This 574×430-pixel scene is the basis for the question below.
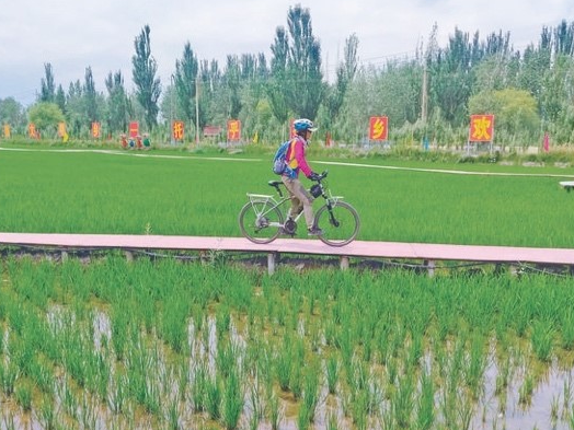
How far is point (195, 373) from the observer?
4.14 metres

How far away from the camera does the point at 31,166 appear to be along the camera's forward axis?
2557cm

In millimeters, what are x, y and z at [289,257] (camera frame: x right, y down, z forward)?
(33, 551, 7698)

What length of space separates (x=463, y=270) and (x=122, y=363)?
14.2ft

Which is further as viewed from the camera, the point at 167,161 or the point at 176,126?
the point at 176,126

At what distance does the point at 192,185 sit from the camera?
16.5 metres

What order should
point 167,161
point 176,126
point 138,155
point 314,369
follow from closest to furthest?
point 314,369
point 167,161
point 138,155
point 176,126

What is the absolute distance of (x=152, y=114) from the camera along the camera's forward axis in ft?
184

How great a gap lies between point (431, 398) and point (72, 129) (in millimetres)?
62555

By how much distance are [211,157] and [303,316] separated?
30.1 metres

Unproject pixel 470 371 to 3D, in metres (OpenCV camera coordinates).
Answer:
(1.30, 1.11, 4.28)

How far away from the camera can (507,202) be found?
1279cm

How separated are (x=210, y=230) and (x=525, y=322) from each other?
16.3 ft

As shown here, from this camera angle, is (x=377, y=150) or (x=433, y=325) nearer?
(x=433, y=325)

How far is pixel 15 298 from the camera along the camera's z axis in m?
5.88

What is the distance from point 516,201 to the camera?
13.1 metres

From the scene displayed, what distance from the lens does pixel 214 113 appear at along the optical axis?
7138 cm

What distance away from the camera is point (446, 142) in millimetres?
36021

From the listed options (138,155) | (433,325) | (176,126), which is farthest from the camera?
(176,126)

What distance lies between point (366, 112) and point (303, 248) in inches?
1955

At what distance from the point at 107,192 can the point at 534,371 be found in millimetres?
12252

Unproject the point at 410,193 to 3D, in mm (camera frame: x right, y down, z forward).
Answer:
(2972, -526, 14665)

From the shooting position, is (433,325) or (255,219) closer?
(433,325)
